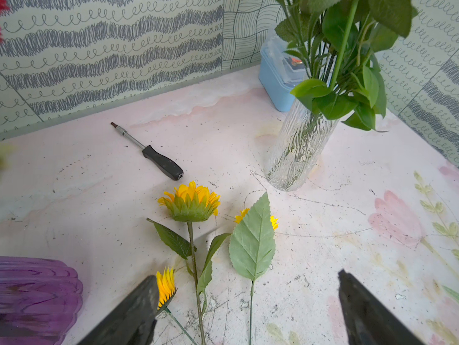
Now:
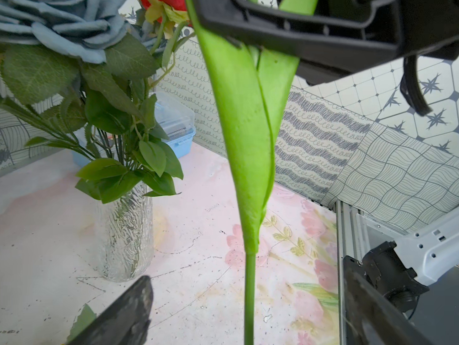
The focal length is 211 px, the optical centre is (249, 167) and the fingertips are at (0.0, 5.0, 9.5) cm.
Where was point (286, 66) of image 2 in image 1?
out of view
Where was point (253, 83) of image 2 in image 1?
out of view
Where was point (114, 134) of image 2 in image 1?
[333, 52]
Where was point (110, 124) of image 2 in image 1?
[339, 40]
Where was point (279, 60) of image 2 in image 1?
out of view
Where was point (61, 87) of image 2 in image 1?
out of view
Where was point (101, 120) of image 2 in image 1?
[333, 34]
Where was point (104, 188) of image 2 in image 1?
[321, 105]
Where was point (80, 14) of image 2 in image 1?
out of view
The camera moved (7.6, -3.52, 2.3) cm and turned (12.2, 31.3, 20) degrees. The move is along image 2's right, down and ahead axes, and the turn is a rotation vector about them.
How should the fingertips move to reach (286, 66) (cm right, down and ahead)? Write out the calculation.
Same point in image 1: out of view, so can't triangulate
Depth ≈ 8.1 cm
Right of the camera ≈ 1.4 cm
Down from the camera ≈ -3.6 cm
Offset = (right, down, depth) − fingertips = (1.4, -3.6, 8.1) − (0.0, 5.0, 9.5) = (1.4, -8.6, -1.4) cm
Between the fingers? no
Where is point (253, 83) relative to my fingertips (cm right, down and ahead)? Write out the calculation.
Same point in image 1: out of view, so can't triangulate
Depth ≈ 7.6 cm
Right of the camera ≈ 0.1 cm
Down from the camera ≈ -2.8 cm
Offset = (right, down, depth) − fingertips = (0.1, -2.8, 7.6) − (0.0, 5.0, 9.5) = (0.1, -7.8, -1.9) cm
Between the fingers? no
